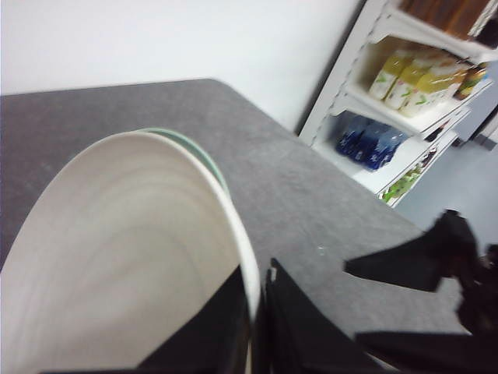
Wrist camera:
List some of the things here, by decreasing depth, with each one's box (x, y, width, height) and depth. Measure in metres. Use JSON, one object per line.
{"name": "yellow juice bottle", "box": [384, 58, 48, 52], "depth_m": 1.469}
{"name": "yellow juice bottle", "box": [369, 49, 41, 51], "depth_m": 1.449}

